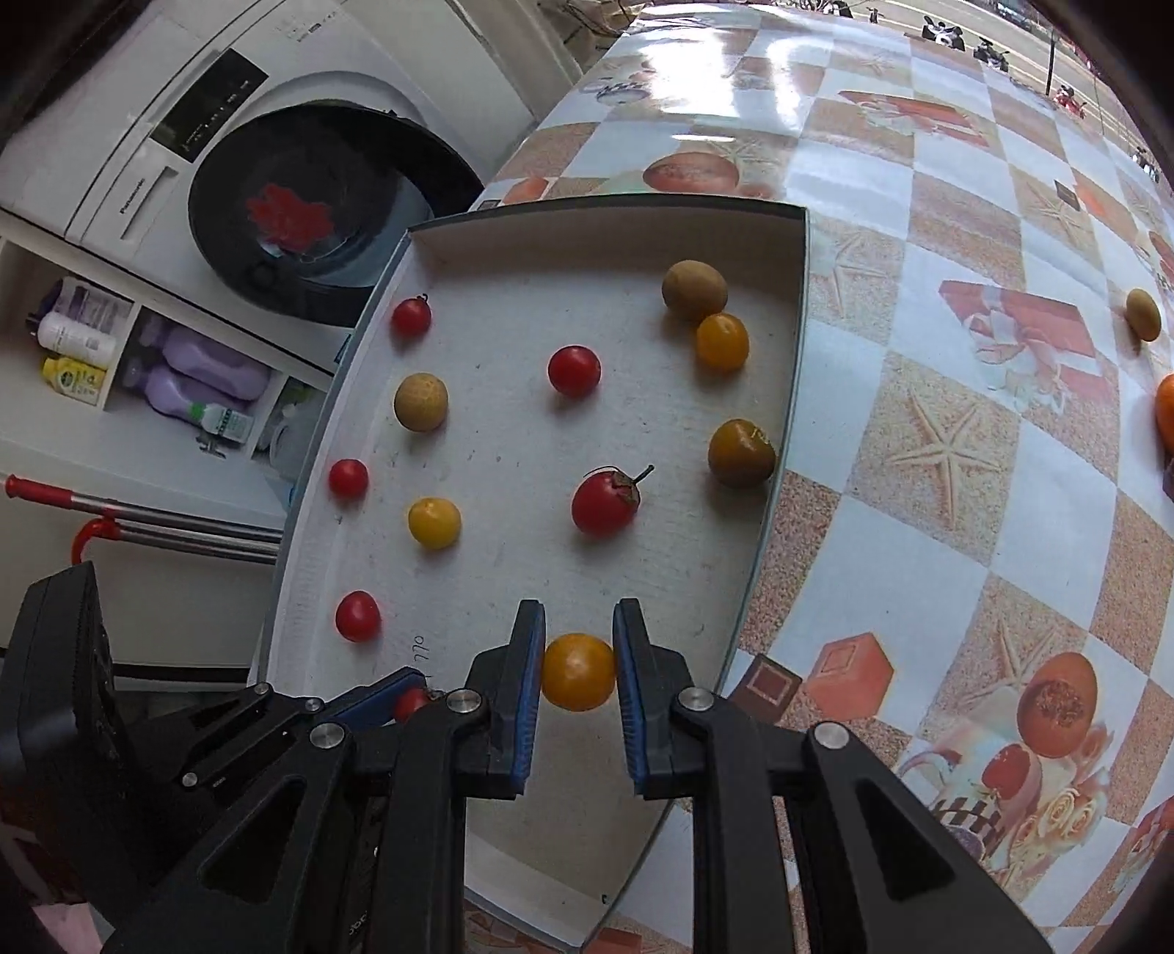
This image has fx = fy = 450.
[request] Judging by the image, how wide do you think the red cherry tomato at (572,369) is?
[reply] About 2.0 cm across.
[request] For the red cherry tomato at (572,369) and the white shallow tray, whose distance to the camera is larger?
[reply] The white shallow tray is further.
